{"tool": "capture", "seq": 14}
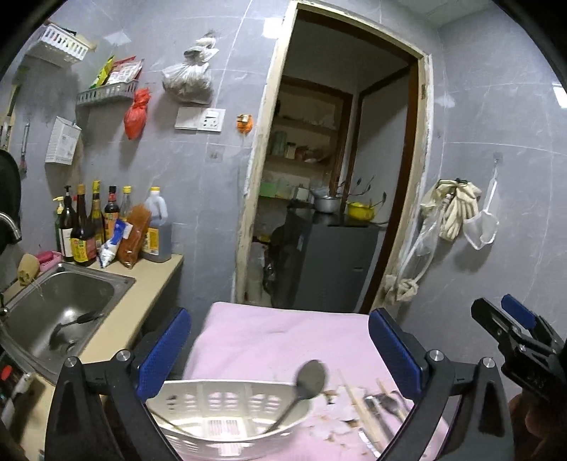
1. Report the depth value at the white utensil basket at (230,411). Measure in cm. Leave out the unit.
23.1
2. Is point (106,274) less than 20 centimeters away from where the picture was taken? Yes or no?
no
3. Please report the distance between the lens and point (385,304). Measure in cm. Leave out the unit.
98.5
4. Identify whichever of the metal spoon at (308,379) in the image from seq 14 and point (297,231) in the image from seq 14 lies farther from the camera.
point (297,231) in the image from seq 14
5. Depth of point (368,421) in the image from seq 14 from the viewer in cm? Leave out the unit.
26.4
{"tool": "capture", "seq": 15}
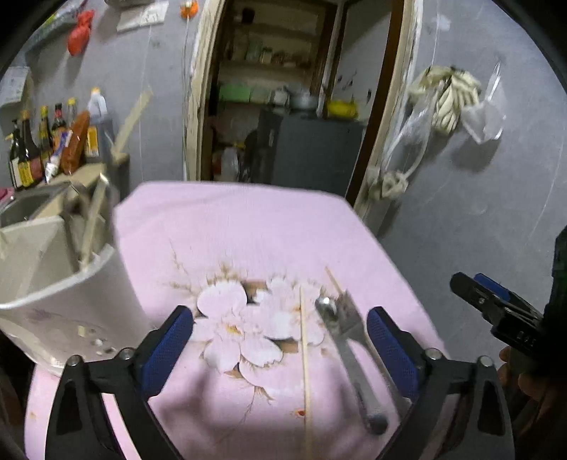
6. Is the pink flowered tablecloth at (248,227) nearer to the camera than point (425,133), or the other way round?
pink flowered tablecloth at (248,227)
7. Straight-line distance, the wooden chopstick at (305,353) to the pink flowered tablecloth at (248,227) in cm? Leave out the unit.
20.3
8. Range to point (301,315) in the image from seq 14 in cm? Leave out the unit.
56.2
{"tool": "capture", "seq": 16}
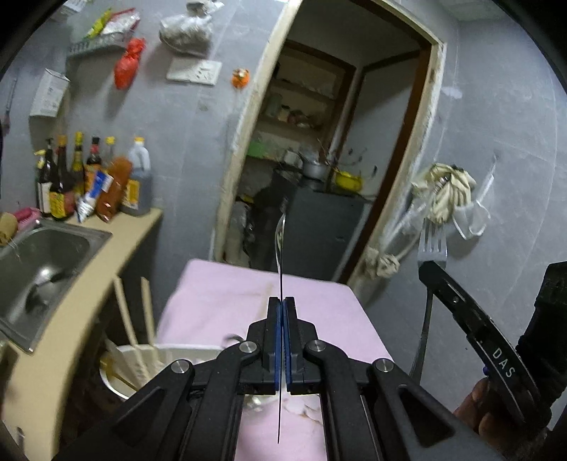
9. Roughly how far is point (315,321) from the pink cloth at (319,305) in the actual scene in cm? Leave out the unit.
6.1
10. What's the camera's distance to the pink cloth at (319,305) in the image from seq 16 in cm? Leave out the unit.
51.7
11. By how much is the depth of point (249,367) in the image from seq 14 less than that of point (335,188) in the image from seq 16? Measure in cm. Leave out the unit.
95.2
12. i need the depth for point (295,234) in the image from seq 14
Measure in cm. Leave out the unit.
141.7
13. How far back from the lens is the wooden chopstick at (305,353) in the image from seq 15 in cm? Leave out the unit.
18.2
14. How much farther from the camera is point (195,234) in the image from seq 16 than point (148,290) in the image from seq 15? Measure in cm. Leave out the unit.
57.3
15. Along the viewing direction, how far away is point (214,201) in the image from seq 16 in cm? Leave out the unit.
73.3
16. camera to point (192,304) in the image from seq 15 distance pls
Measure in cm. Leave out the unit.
20.4
